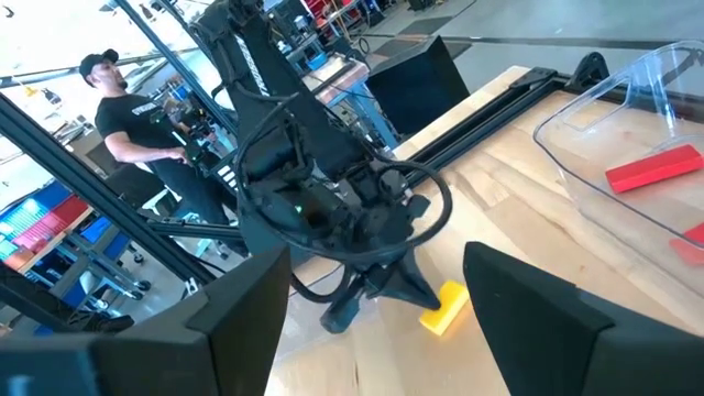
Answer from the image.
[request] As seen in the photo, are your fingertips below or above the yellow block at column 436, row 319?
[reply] above
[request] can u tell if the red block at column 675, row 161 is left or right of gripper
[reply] right
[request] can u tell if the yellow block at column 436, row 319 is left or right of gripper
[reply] right
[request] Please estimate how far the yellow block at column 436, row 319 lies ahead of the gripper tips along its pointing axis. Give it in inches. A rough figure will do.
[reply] 9 inches
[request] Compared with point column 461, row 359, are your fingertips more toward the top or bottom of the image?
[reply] top
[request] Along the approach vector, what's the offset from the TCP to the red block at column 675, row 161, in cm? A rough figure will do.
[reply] 26 centimeters
